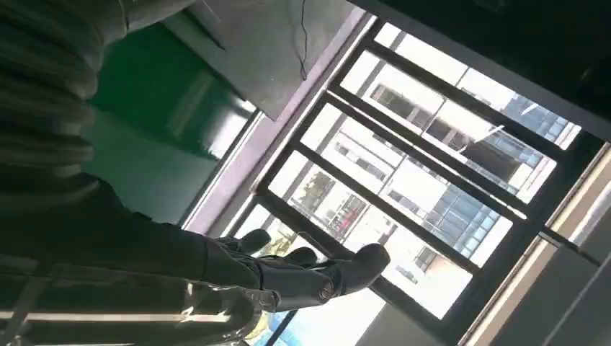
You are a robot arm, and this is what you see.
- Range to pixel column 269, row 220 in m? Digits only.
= 2.56
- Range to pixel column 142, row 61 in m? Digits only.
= 0.43
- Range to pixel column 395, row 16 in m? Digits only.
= 0.39
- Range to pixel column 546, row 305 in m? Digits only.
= 1.80
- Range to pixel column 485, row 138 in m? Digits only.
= 2.26
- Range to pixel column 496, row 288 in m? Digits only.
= 2.02
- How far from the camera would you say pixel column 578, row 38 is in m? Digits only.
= 0.33
